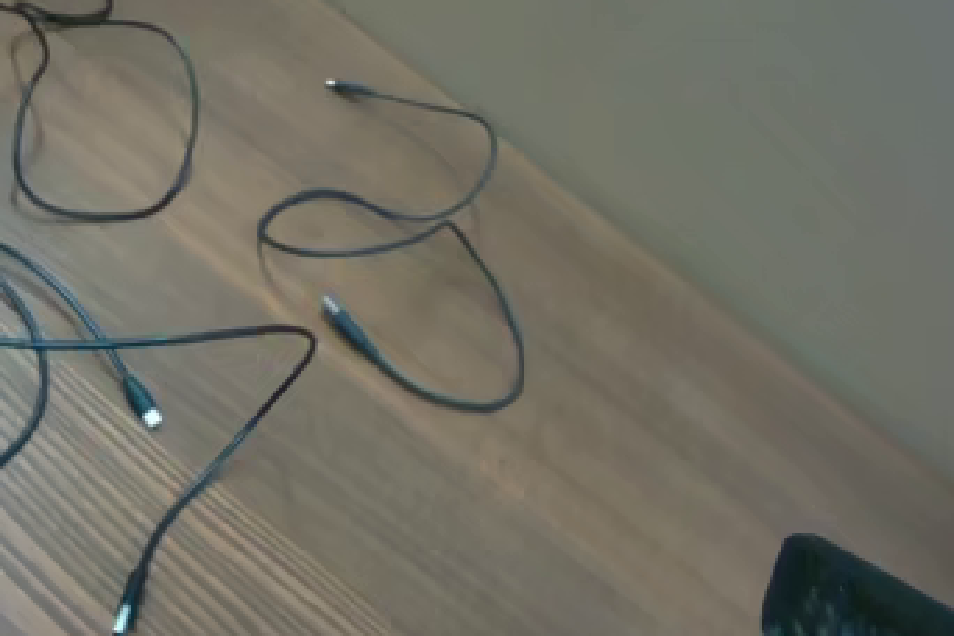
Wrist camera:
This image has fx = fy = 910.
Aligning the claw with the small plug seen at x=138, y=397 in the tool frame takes 10.8 centimetres to the left and 20.1 centimetres down.
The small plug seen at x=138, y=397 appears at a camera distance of 46.6 centimetres.
